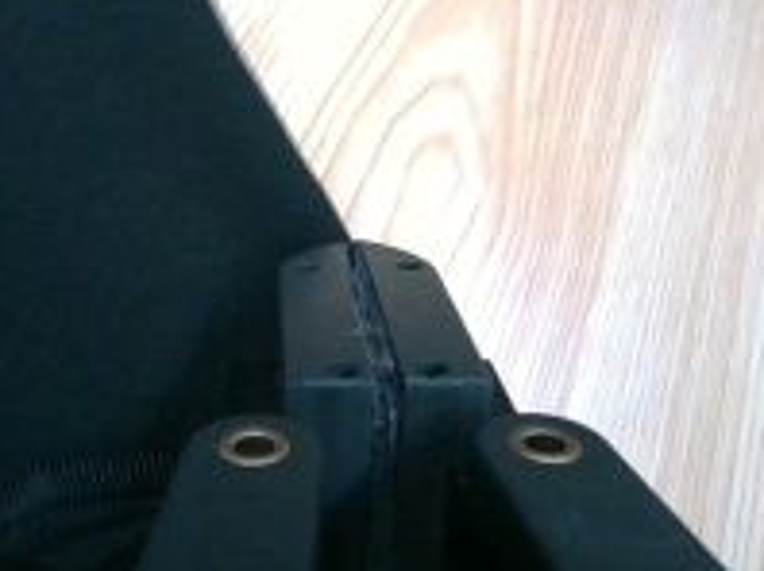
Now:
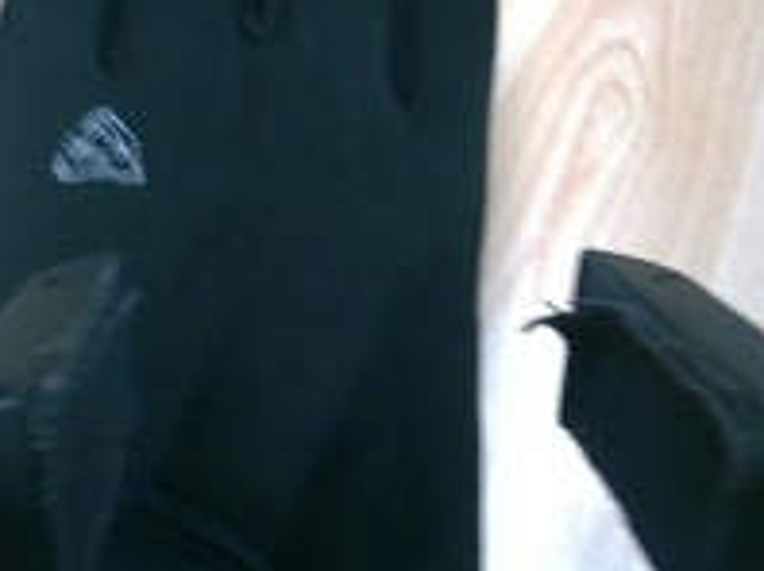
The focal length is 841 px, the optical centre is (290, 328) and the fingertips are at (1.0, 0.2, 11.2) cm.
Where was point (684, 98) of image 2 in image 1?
[532, 158]
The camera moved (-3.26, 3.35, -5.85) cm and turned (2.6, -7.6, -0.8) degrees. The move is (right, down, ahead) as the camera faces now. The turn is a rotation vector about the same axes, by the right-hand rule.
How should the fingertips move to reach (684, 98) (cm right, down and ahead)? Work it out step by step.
Match in image 1: (532, 158)
Lens distortion: small
With the camera's turn undone = (532, 158) rotated by (-2.6, 7.6, 0.8) degrees = (658, 194)
Disparity in y = 194 - 98 = 96 px
Pixels from centre = 194 - 328 = -134 px
Depth = (focal length × move down - pixels from centre × move ahead) / disparity = (841 × 3.35 - (-134) × (-5.85)) / 96 = (2817.35 - 783.9) / 96 = 2033.45 / 96 = 21.2 cm
Right of the camera = (x - centre x) × depth / focal length = (684 - 290) × 21.2 / 841 = 9.9 cm
Down from the camera = (y - centre y) × depth / focal length = (98 - 328) × 21.2 / 841 = -5.8 cm
Offset = (right, down, depth) - fingertips = (9.9, -5.8, 21.2) - (1.0, 0.2, 11.2) = (8.9, -6.0, 10.0) cm
Between the fingers? no
